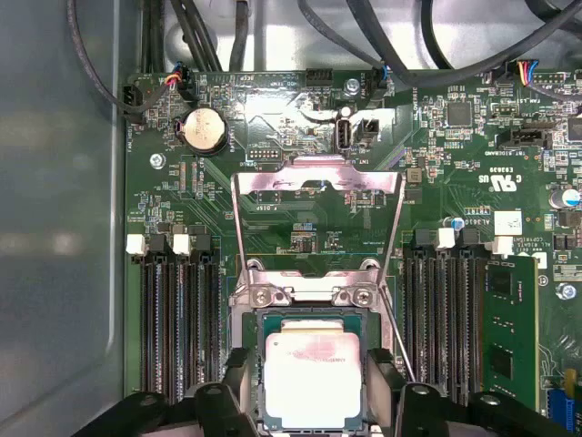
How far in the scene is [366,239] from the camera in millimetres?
172

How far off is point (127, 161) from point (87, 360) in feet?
0.298

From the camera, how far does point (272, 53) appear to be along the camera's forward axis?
0.191 meters

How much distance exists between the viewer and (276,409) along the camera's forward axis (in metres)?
0.162

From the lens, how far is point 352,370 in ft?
0.526

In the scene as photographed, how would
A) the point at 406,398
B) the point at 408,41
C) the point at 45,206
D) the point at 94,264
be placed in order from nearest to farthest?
the point at 406,398, the point at 45,206, the point at 94,264, the point at 408,41

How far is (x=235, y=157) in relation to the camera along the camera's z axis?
0.572ft

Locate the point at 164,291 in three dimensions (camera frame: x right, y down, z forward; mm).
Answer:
(-59, 33, 170)

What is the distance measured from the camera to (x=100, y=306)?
0.158m

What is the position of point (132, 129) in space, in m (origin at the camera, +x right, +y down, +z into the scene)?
(-0.077, -0.045, 0.176)

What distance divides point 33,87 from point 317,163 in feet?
0.373

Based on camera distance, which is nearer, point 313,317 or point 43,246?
point 43,246

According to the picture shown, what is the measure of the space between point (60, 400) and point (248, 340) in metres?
0.076

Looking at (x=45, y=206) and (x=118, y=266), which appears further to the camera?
(x=118, y=266)

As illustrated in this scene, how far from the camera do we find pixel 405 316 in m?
0.169

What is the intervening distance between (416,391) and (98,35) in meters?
0.185

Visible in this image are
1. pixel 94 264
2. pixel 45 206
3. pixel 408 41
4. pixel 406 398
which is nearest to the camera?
pixel 406 398

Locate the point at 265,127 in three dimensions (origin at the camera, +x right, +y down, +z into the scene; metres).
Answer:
(-0.011, -0.046, 0.175)

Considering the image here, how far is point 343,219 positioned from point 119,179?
10.9 cm

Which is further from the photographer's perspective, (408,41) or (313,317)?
(408,41)

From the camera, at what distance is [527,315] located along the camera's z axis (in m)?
0.139

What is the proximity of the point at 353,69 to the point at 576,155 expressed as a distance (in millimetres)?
116

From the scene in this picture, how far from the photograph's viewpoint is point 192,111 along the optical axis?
17.1 cm
